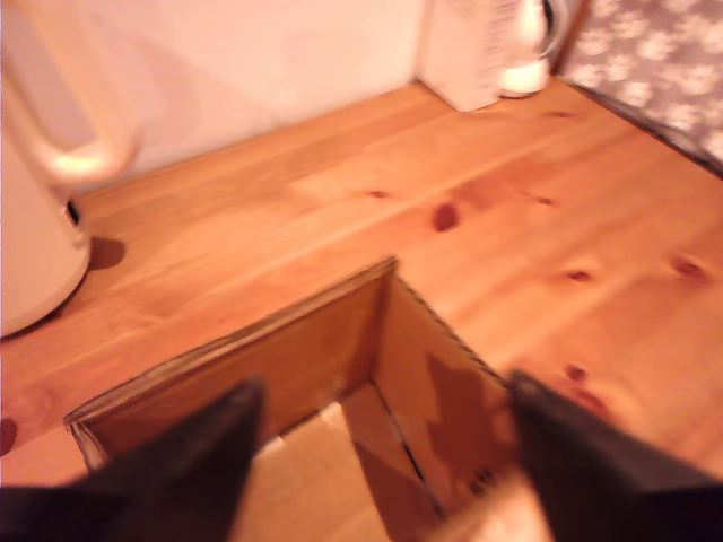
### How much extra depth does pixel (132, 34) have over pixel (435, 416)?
Roughly 6.5 inches.

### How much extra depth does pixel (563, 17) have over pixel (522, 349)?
Roughly 8.9 inches.

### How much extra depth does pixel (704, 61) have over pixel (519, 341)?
Roughly 6.0 inches.

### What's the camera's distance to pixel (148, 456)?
Roughly 3.4 inches.

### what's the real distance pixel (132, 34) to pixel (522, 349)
Roughly 16.5 inches.

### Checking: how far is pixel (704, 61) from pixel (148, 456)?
Roughly 27.6 inches.

